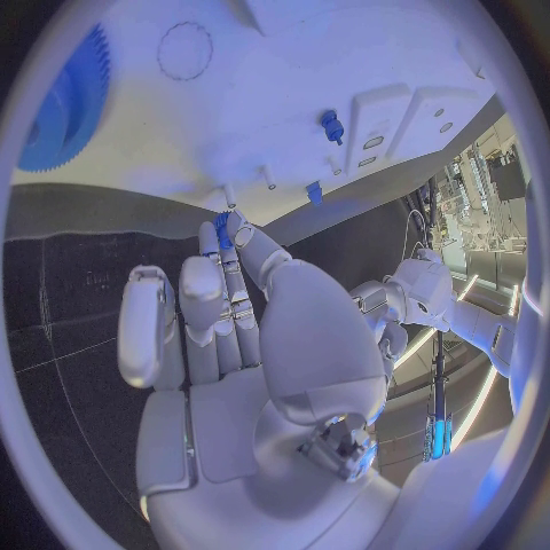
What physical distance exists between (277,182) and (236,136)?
0.089 meters

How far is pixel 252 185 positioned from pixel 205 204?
55 millimetres

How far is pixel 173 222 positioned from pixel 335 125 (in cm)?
18.6

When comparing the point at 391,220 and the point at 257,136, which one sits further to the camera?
the point at 391,220

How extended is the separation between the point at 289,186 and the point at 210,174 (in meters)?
0.108

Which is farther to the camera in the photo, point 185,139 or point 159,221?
point 159,221

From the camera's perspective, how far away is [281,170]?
14.9 centimetres

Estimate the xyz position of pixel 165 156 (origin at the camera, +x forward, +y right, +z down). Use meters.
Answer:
(0.077, -0.070, -0.063)

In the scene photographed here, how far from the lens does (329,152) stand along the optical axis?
140 mm

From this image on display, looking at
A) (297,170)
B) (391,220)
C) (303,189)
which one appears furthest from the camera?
(391,220)

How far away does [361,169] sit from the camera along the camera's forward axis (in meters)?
0.176

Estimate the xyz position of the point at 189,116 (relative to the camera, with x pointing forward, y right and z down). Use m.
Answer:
(0.062, -0.045, -0.071)

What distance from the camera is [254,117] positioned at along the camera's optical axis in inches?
3.15

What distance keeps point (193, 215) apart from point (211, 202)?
31 mm

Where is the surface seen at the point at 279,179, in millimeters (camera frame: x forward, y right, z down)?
(165, 10, -88)

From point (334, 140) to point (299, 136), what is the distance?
29mm

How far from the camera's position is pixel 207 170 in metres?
0.110

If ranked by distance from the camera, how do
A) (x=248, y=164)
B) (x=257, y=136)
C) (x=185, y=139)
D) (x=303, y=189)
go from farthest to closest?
(x=303, y=189) → (x=248, y=164) → (x=257, y=136) → (x=185, y=139)

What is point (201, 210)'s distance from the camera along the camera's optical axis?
6.48 inches

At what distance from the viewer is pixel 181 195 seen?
123 millimetres

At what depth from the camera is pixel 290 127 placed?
0.097 meters

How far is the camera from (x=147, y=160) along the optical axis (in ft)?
0.235
